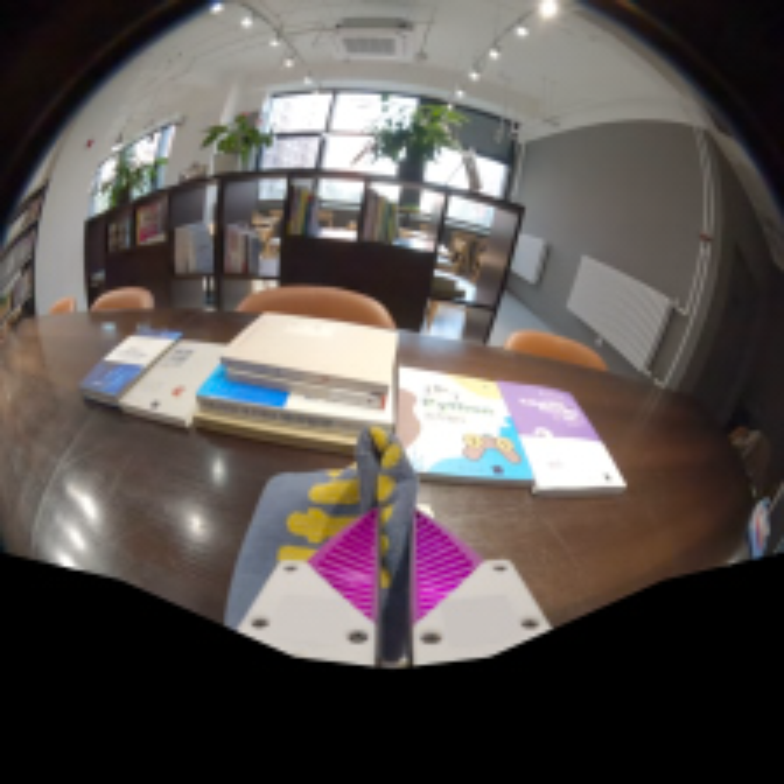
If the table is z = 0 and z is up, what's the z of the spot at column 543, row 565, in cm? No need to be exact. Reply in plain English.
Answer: Relative to the table, the height of the spot at column 543, row 565 is 0 cm.
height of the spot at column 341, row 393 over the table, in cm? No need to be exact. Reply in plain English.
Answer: Relative to the table, the height of the spot at column 341, row 393 is 6 cm.
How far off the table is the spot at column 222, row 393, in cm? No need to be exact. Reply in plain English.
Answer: Relative to the table, the height of the spot at column 222, row 393 is 5 cm.
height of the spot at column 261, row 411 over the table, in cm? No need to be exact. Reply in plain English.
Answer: The spot at column 261, row 411 is 4 cm above the table.
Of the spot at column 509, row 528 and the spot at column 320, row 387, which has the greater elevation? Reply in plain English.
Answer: Of the spot at column 509, row 528 and the spot at column 320, row 387, the spot at column 320, row 387 is higher.
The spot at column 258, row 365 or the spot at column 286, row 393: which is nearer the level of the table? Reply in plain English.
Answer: Of the spot at column 258, row 365 and the spot at column 286, row 393, the spot at column 286, row 393 is lower.
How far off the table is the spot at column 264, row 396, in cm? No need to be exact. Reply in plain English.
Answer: Measured up from the table, the spot at column 264, row 396 is at 5 cm.
